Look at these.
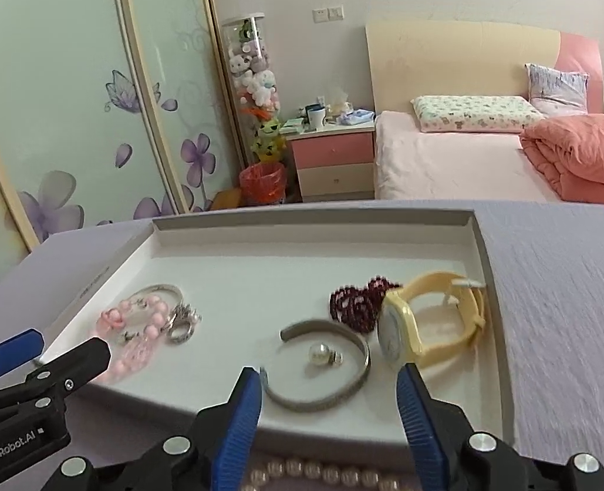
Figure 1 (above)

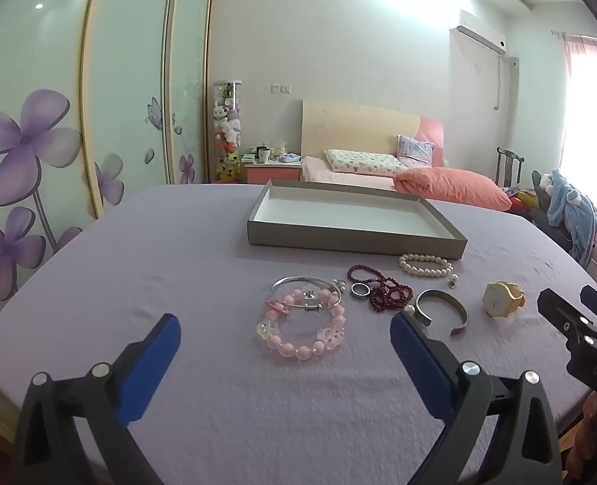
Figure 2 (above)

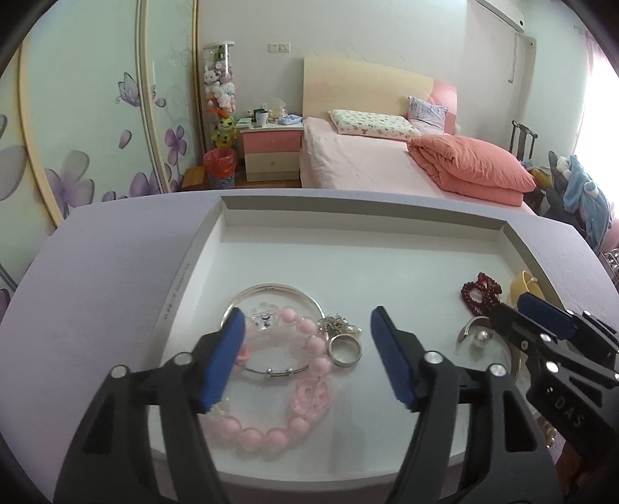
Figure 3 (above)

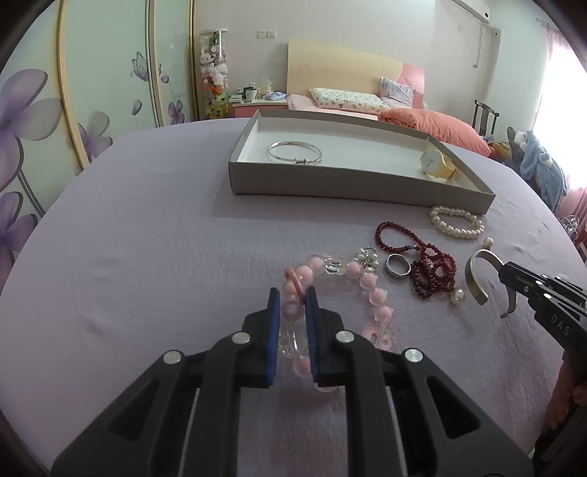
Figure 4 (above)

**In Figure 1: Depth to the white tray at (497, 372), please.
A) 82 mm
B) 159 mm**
B

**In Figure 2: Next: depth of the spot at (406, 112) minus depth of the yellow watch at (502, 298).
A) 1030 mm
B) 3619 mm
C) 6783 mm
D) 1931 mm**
D

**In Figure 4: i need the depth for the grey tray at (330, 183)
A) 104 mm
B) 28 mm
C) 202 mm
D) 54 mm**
C

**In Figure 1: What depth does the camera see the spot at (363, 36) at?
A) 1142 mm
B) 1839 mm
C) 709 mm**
B

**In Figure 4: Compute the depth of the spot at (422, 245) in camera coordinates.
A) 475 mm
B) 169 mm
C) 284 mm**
B

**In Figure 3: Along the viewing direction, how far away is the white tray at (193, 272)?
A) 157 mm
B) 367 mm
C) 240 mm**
A

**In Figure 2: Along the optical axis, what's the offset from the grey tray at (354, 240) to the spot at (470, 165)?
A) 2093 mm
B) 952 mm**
A

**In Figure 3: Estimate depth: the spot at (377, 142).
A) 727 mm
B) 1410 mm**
B

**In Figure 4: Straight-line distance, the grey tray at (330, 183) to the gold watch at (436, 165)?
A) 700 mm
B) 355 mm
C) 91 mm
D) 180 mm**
D

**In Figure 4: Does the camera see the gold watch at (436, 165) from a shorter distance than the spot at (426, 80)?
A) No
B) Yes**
B

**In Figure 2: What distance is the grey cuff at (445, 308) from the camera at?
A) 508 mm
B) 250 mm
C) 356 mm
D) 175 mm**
B

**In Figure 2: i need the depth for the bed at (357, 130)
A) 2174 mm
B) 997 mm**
A

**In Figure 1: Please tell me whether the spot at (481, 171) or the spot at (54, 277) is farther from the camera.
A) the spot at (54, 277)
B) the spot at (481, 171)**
B

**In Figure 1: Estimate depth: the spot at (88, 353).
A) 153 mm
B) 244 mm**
A

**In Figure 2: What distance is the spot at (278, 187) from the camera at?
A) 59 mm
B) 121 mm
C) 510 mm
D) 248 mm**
C

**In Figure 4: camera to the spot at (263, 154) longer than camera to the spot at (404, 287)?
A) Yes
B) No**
A

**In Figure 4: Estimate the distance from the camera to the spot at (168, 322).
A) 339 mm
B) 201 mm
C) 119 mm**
C

